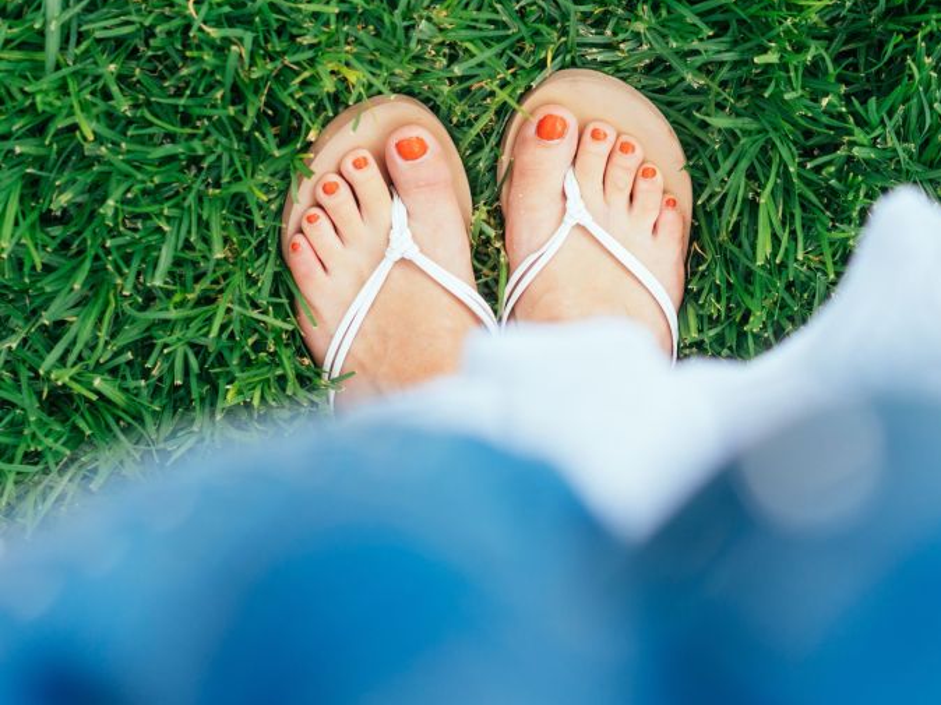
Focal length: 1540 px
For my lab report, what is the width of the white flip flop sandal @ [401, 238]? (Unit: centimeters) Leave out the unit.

9.3

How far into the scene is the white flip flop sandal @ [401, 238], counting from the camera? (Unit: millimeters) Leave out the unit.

781

